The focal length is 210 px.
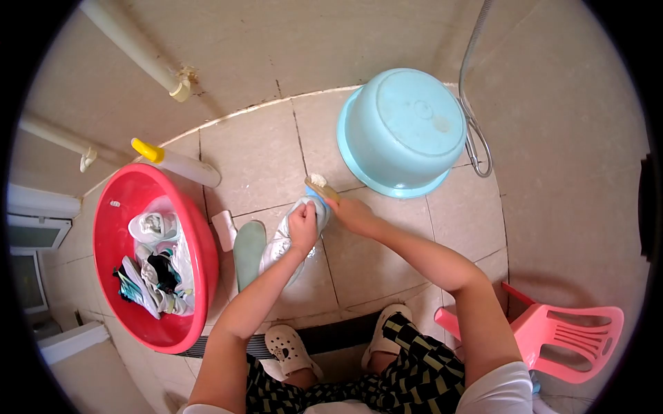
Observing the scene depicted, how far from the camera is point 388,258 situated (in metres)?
0.576

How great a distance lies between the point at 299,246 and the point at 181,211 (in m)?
0.261

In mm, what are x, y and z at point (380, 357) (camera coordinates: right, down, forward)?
(126, 394, 451)

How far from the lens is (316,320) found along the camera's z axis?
21.80 inches

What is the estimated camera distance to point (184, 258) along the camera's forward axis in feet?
1.430

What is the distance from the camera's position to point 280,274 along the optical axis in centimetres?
38.3

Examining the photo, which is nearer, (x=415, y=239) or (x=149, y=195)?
(x=415, y=239)

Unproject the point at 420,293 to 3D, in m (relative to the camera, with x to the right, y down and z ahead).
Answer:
(0.266, 0.259, 0.568)

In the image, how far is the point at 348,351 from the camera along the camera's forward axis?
54.5 cm

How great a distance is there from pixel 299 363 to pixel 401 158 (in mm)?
588

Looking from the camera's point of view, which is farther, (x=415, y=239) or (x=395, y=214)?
(x=395, y=214)

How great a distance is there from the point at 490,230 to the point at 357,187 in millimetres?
499

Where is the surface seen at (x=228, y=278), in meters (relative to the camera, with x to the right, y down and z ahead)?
(-0.300, 0.204, 0.540)

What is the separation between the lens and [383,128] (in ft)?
1.366

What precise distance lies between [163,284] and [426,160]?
2.383ft

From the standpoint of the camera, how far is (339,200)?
480 millimetres

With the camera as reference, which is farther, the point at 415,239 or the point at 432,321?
the point at 432,321

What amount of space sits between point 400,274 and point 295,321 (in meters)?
0.329

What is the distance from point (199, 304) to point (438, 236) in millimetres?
649

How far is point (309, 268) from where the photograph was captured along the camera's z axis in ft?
1.829

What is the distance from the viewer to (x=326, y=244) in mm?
566
